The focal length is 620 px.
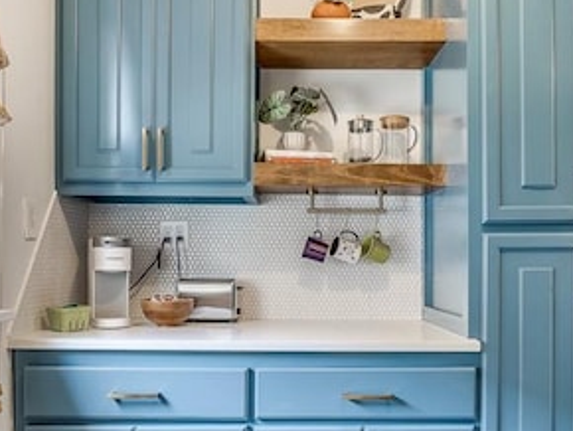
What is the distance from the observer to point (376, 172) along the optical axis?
207 centimetres

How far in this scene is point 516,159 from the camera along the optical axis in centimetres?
176

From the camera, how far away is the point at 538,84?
1.77 metres

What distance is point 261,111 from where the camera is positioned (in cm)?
229

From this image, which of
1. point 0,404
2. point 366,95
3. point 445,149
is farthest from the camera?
point 366,95

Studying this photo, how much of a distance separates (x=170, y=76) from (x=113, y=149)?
0.99 feet

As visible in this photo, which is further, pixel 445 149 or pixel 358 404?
pixel 445 149

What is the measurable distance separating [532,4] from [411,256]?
97 centimetres

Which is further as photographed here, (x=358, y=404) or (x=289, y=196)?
(x=289, y=196)

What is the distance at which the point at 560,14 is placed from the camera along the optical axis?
179cm

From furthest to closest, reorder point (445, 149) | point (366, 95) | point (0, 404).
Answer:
point (366, 95), point (445, 149), point (0, 404)

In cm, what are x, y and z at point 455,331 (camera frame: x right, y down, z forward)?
(52, 36, 187)

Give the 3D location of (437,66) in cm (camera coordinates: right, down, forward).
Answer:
(53, -51, 223)

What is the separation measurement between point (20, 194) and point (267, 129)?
3.15 feet

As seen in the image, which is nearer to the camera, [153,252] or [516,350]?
[516,350]

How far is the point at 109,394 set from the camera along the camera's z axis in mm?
1716

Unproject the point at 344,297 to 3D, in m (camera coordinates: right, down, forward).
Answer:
(0.23, 0.32, 2.38)

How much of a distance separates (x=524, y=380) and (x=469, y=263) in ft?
1.17

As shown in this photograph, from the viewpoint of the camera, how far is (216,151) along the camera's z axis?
208cm

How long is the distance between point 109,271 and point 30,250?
0.25m

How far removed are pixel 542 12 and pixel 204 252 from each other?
4.56ft

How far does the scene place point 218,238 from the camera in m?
2.41

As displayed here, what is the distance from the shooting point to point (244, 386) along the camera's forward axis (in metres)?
1.71
